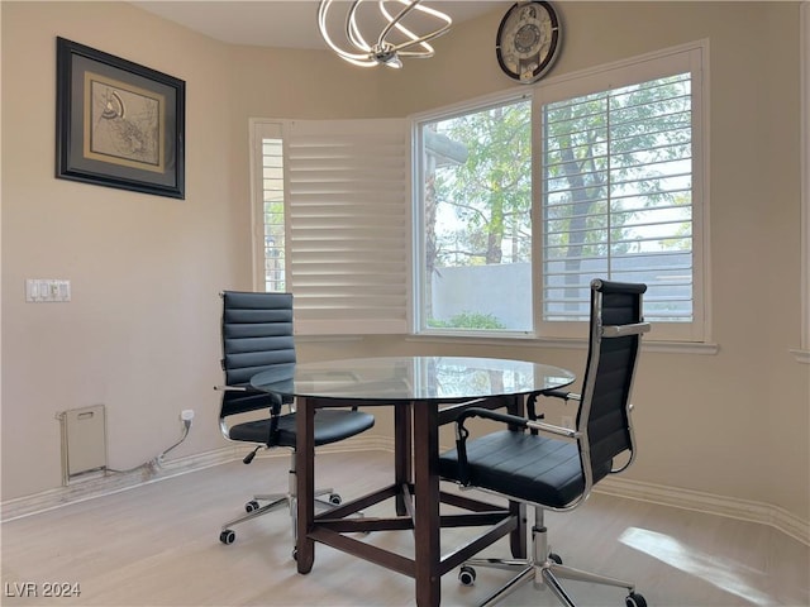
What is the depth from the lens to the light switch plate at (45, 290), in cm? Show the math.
Opposite edges: (25, 290), (71, 290)
Physical size across the view ≈ 23.1 cm
Apparent size = 71 - 25 = 46 px
Focal length ≈ 540 px
Depth = focal length * physical size / apparent size = 540 * 23.1 / 46 = 271.2 cm
